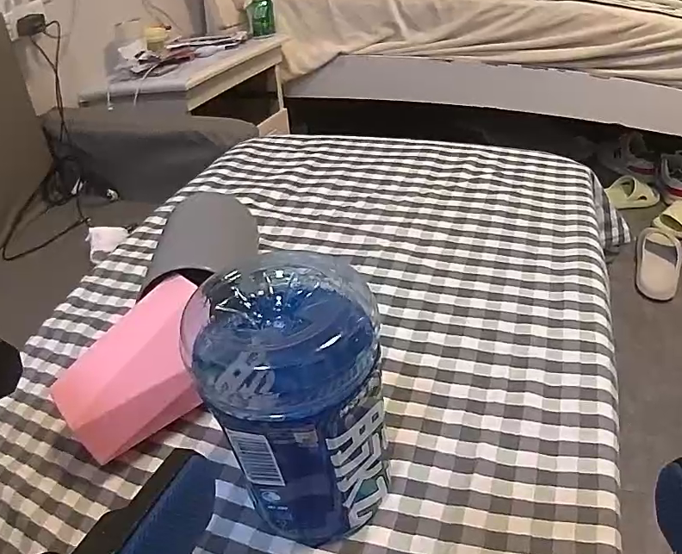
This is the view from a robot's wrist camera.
> Camera distance of the spot at (416, 364)? Measure in centimetres. No need to be exact.
~30 cm
> Camera distance of the spot at (406, 277)? Measure in centimetres. No need to be exact.
~37 cm
> Camera distance of the spot at (265, 80)? Measure in centimetres. No need to be exact.
~149 cm
> Camera distance of the spot at (226, 485)? Measure in centimetres. No need to be exact.
~24 cm
> Camera distance of the spot at (434, 456)? Measure in centimetres. No need to be exact.
~24 cm
> Camera distance of the spot at (627, 8)? Measure in centimetres. No need to be exact.
~118 cm
> Along the viewing direction, how far away is the spot at (486, 348)? Measure in centimetres. No need to be exact.
~30 cm
